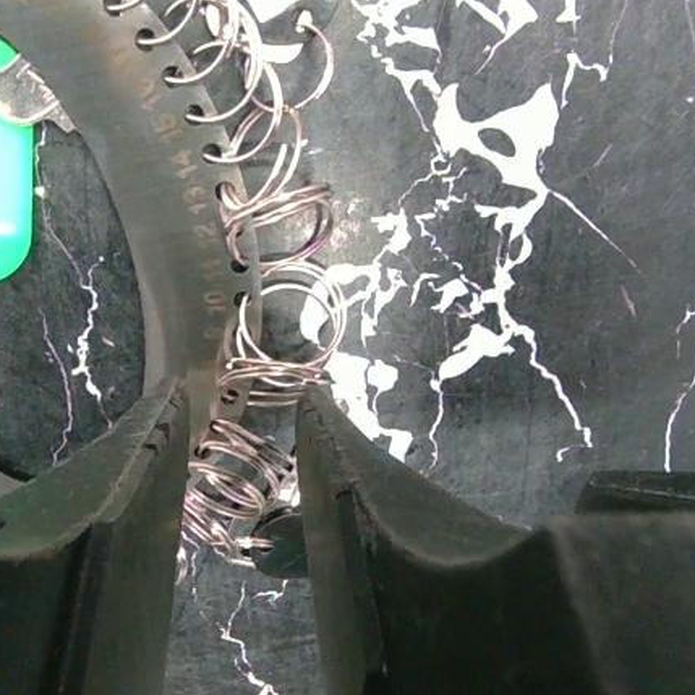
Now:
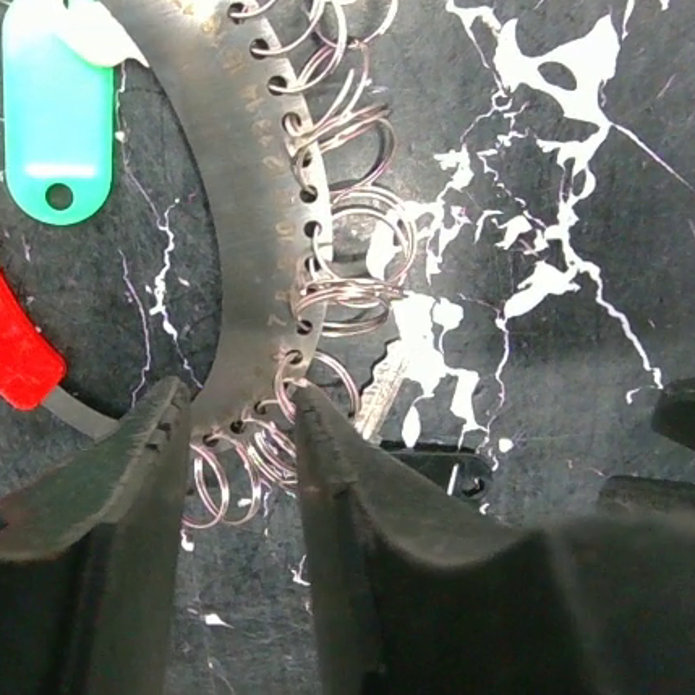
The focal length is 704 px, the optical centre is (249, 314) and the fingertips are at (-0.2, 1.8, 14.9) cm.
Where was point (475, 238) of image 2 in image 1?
[411, 301]
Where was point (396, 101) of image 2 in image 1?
[333, 163]
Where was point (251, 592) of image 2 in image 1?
[178, 650]
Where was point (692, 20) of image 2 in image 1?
[630, 91]
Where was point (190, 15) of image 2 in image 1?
[122, 75]
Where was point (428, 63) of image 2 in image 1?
[367, 125]
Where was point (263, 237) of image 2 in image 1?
[191, 305]
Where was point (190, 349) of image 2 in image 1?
[115, 410]
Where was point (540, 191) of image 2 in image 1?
[477, 256]
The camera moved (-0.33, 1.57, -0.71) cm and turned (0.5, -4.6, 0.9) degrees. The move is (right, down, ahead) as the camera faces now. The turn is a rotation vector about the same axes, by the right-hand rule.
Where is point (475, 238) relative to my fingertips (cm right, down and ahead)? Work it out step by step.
Match in image 1: (411, 301)
Lens distortion: small
With the camera's turn undone = (411, 301) rotated by (-0.5, 4.6, -0.9) degrees = (472, 304)
Parallax in y = 304 - 238 = 66 px
Pixels from centre = 304 - 314 = -10 px
Depth = (focal length * move down - pixels from centre * move ahead) / parallax = (704 * 1.57 - (-10) * (-0.71)) / 66 = (1105.28 - 7.1) / 66 = 1098.18 / 66 = 16.6 cm
Right of the camera = (x - centre x) * depth / focal length = (475 - 249) * 16.6 / 704 = 5.3 cm
Down from the camera = (y - centre y) * depth / focal length = (238 - 314) * 16.6 / 704 = -1.8 cm
From the fingertips = (right, down, depth) - fingertips = (5.3, -1.8, 16.6) - (-0.2, 1.8, 14.9) = (5.5, -3.6, 1.7) cm
Between the fingers? no
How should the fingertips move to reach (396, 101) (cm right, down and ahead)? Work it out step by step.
Match in image 1: (333, 163)
Lens distortion: small
With the camera's turn undone = (333, 163) rotated by (-0.5, 4.6, -0.9) degrees = (388, 166)
Parallax in y = 166 - 101 = 65 px
Pixels from centre = 166 - 314 = -148 px
Depth = (focal length * move down - pixels from centre * move ahead) / parallax = (704 * 1.57 - (-148) * (-0.71)) / 65 = (1105.28 - 105.08) / 65 = 1000.2 / 65 = 15.4 cm
Right of the camera = (x - centre x) * depth / focal length = (396 - 249) * 15.4 / 704 = 3.2 cm
Down from the camera = (y - centre y) * depth / focal length = (101 - 314) * 15.4 / 704 = -4.7 cm
From the fingertips = (right, down, depth) - fingertips = (3.2, -4.7, 15.4) - (-0.2, 1.8, 14.9) = (3.4, -6.5, 0.5) cm
Between the fingers? no
